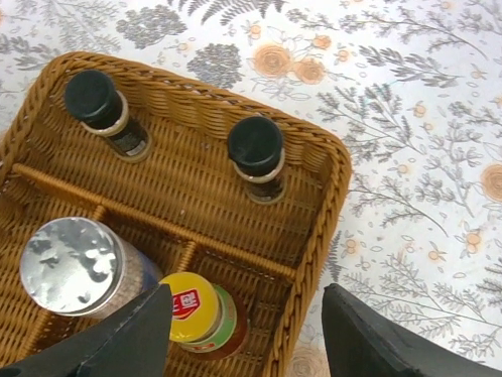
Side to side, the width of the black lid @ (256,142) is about 4cm.
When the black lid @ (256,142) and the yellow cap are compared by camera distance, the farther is the black lid.
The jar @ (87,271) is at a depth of 25cm.
